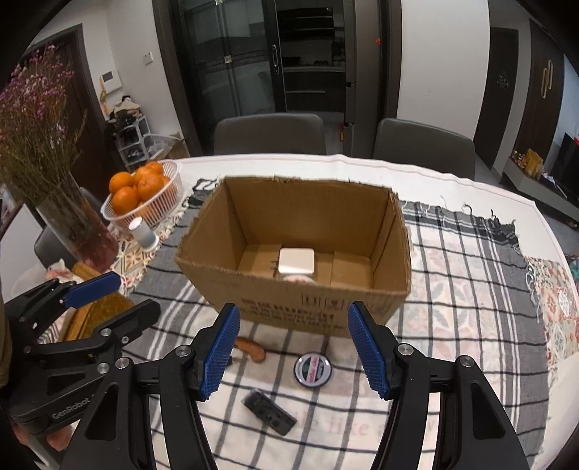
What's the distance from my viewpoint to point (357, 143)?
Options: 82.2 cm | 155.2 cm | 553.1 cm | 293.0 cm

155.2 cm

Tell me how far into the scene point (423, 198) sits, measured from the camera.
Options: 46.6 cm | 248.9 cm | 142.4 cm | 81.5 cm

46.6 cm

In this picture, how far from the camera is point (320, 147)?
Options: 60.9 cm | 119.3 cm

60.9 cm

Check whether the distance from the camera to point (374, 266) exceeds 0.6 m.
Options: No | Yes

No

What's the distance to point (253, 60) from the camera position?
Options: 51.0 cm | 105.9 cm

105.9 cm

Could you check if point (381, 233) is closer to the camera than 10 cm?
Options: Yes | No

No

